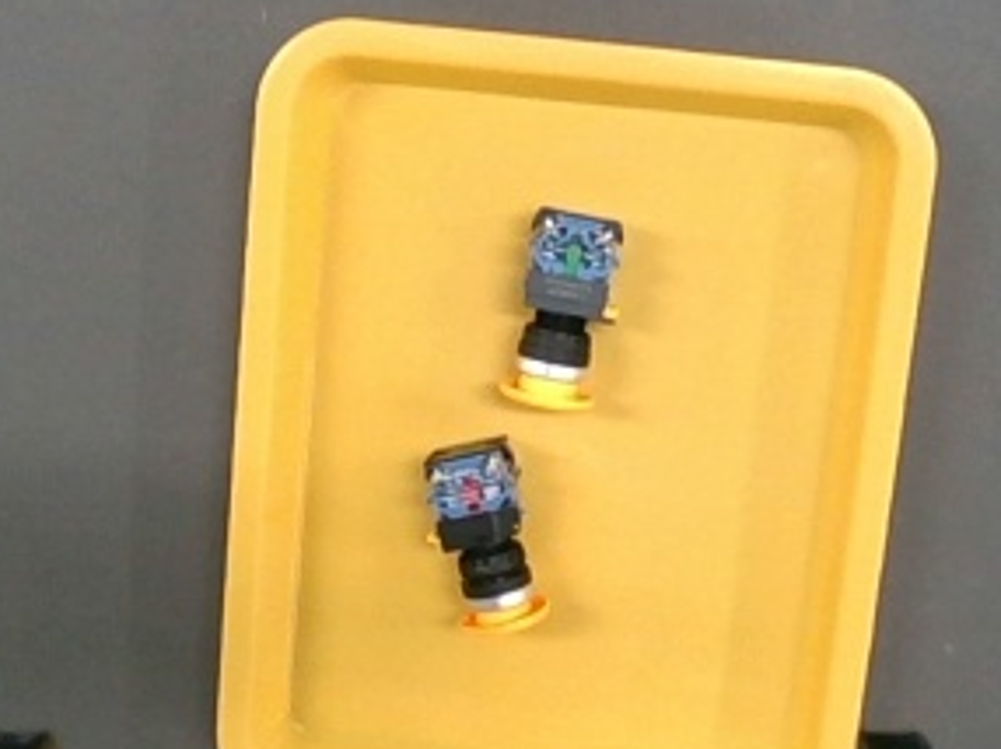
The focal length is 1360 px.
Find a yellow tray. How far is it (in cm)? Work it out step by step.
Location: (670, 719)
Edge pixels: (241, 413), (892, 480)
Size in pixels = sqrt((892 - 241)**2 + (480 - 413)**2) = 654 px
Physical size ~ 26.2 cm
Distance = focal length * physical size / size in pixels = 1360 * 26.2 / 654 = 54.5 cm
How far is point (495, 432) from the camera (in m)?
0.574
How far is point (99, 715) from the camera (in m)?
0.606
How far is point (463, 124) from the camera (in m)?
0.556
